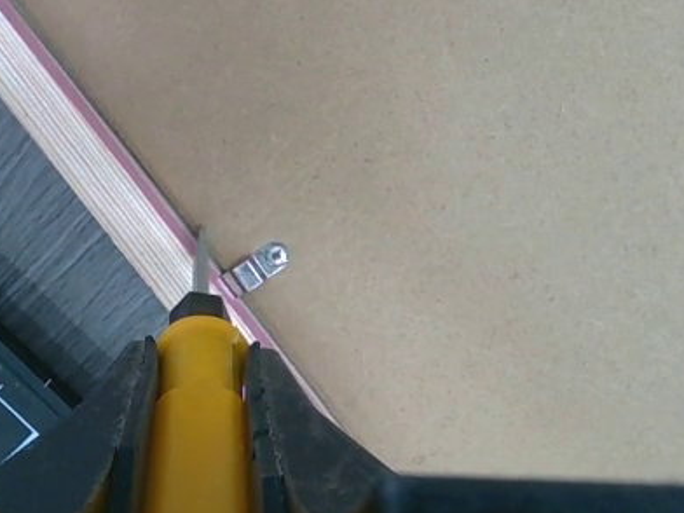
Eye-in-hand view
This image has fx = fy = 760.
(1) the spot at (x=91, y=475) or the spot at (x=412, y=44) nearer to camera
Solution: The spot at (x=91, y=475) is nearer.
(2) i need the depth for the spot at (x=655, y=49)
Solution: About 19.0 cm from the camera.
(3) Which sits in front relative to the camera, the spot at (x=218, y=470) or the spot at (x=356, y=72)?
Solution: The spot at (x=218, y=470) is the nearer one.
